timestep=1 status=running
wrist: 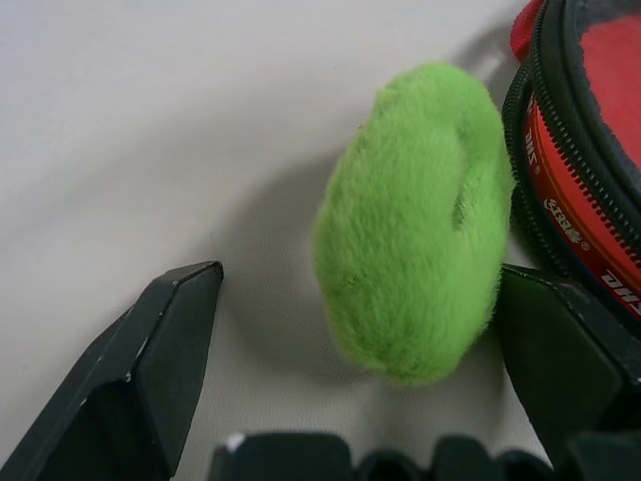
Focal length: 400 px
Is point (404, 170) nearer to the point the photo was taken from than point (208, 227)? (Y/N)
Y

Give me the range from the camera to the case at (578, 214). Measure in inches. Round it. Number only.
4

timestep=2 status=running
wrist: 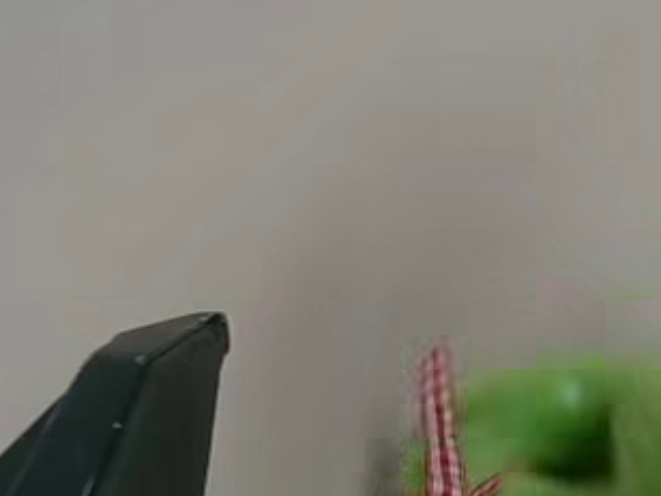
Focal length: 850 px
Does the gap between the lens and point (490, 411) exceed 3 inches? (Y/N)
Y

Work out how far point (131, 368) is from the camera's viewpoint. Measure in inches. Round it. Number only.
3

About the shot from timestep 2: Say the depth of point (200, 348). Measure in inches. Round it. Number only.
4

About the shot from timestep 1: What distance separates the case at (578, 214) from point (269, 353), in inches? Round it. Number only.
3

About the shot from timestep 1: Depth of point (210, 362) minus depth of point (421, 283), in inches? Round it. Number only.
1

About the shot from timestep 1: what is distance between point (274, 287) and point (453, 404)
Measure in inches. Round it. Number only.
2

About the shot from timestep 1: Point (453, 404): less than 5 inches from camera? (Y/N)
Y

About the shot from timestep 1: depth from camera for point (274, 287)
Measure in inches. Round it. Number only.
4

